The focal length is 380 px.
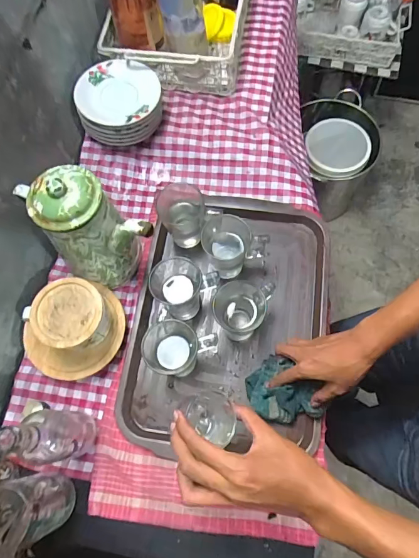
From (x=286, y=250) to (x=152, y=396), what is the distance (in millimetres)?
325

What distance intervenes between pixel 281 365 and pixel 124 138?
0.48 m

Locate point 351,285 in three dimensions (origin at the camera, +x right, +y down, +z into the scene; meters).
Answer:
(0.531, 0.023, 1.392)

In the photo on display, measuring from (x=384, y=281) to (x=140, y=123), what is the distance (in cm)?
110.7

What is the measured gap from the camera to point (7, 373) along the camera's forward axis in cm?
62.1

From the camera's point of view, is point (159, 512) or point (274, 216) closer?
point (159, 512)

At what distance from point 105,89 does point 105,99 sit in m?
0.03

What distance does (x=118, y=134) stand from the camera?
0.67 meters

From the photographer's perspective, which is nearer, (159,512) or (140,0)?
(159,512)

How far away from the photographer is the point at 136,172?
28.41 inches

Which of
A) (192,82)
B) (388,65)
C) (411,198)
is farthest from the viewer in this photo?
(411,198)

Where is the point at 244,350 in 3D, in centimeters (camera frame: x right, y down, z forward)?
(5.7, 11.5, 60.6)

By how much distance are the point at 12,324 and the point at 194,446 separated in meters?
0.41

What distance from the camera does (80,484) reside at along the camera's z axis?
1.822 ft

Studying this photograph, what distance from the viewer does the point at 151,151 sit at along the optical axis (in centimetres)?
72.8

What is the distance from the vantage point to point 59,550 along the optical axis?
0.52m

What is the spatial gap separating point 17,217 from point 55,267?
0.386ft

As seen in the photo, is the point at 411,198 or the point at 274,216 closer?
the point at 274,216

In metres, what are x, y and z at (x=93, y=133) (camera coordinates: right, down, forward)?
(-0.208, -0.262, 0.684)

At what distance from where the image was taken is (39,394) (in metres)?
0.60

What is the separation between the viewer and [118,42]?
73.7 cm

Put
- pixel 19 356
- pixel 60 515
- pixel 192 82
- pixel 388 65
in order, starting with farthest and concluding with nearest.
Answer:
pixel 388 65 → pixel 192 82 → pixel 19 356 → pixel 60 515

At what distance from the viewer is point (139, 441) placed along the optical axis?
0.56 meters
